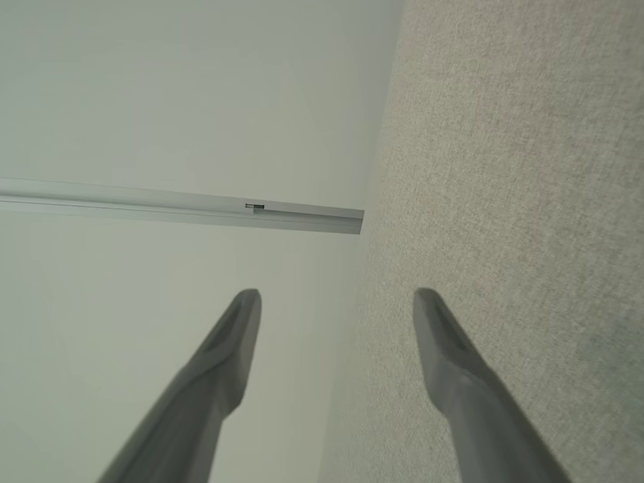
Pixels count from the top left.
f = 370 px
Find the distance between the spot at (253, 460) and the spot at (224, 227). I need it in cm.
66.5 cm
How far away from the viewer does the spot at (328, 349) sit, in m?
0.862 m
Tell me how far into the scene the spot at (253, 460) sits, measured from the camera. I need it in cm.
97.4 cm
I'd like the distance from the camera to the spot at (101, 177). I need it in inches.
26.0 in
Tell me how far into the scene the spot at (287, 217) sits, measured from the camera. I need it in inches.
28.8 in
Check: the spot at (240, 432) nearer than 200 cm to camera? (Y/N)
Y
